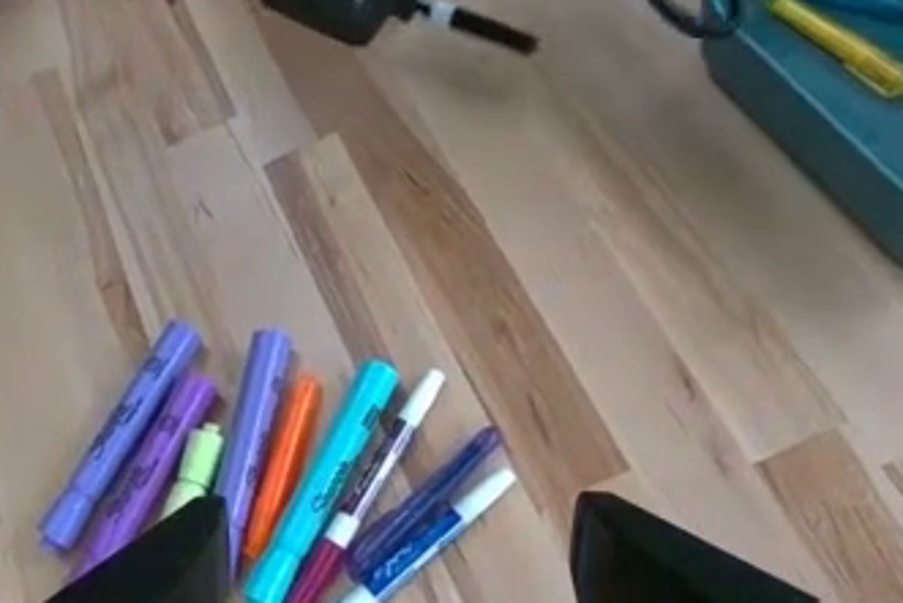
relative position of the yellow marker near (885, 75) wrt fingertips in gripper coords
No need to be exact. Answer: 25cm to the right, 4cm up and 34cm forward
